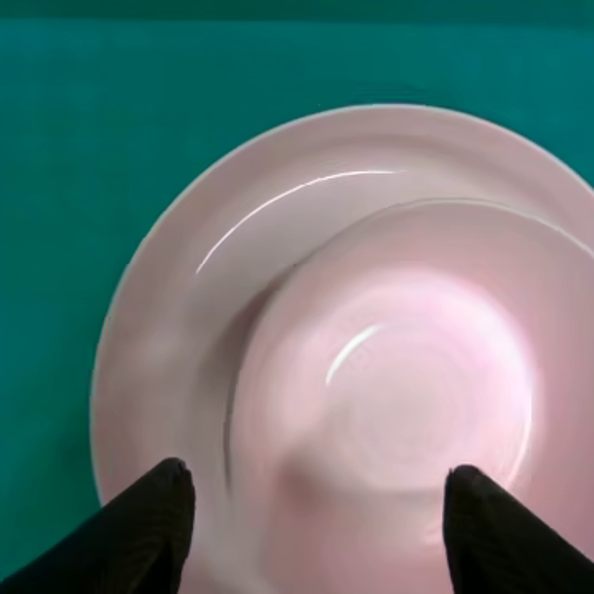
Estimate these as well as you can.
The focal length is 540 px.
- How far must you still advance to be level with the pale pink bowl at (x=454, y=348)? Report lengths in cm.
- Approx. 8.8 centimetres
- How far sideways must you move the gripper to be aligned with the pale pink bowl at (x=454, y=348)? Report lengths in cm.
- Right 4.7 centimetres
